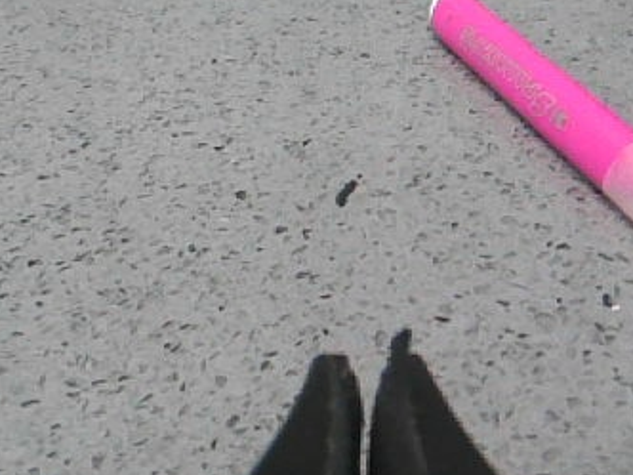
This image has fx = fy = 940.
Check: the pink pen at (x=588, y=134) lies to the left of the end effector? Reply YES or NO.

NO.

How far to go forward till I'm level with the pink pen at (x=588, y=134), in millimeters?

Roughly 109mm.

